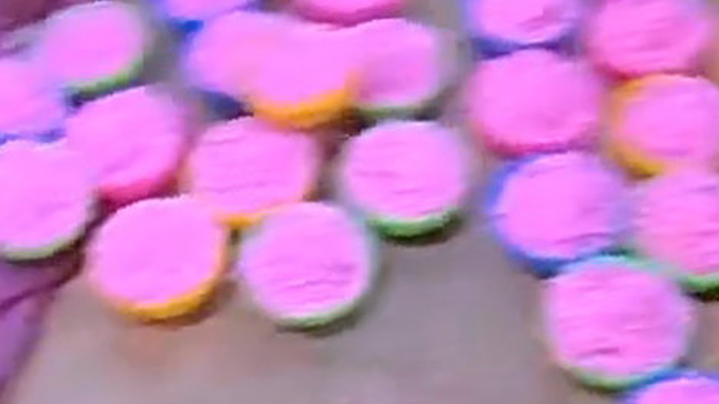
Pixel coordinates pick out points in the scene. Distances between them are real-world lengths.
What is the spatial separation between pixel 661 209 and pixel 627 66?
3.79 inches

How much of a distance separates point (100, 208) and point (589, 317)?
23.0 cm

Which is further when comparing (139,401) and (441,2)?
(441,2)

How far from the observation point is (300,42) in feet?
1.92

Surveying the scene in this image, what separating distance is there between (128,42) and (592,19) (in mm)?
239

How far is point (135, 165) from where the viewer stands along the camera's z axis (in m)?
0.58

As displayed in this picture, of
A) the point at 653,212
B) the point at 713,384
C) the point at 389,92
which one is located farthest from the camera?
the point at 389,92

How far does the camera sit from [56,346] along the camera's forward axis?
1.764 ft

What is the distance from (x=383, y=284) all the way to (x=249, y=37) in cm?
14.7

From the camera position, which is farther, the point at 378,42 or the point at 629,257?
the point at 378,42

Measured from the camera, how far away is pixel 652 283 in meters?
0.52

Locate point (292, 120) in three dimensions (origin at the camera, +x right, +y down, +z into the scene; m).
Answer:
(-0.032, -0.039, 0.576)

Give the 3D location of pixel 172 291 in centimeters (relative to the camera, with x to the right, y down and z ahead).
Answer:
(-8.4, 4.0, 54.3)

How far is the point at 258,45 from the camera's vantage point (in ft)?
1.94

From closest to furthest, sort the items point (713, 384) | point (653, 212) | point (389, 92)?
point (713, 384) → point (653, 212) → point (389, 92)

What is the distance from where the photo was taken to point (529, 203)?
1.796 ft

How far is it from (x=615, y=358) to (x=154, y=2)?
0.32 metres

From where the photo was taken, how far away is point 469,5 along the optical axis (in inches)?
24.79

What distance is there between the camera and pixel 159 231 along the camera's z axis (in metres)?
0.55

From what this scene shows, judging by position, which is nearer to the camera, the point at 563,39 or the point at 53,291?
the point at 53,291

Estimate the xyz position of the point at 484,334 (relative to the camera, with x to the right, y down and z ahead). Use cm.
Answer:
(5.4, 5.7, 52.2)

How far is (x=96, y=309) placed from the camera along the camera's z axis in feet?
1.79

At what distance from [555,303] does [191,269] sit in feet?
0.53
